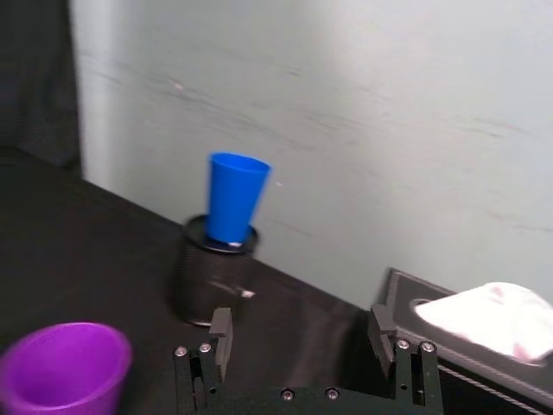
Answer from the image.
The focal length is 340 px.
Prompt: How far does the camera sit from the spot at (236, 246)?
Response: Roughly 0.347 metres

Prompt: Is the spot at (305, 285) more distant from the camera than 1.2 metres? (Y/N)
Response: N

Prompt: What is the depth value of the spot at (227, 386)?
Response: Roughly 0.304 metres

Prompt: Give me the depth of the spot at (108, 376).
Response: Roughly 0.233 metres

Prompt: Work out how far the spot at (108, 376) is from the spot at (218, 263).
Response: Roughly 0.135 metres

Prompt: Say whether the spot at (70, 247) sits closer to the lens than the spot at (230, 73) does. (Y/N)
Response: Y

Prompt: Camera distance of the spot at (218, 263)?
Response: Roughly 0.337 metres

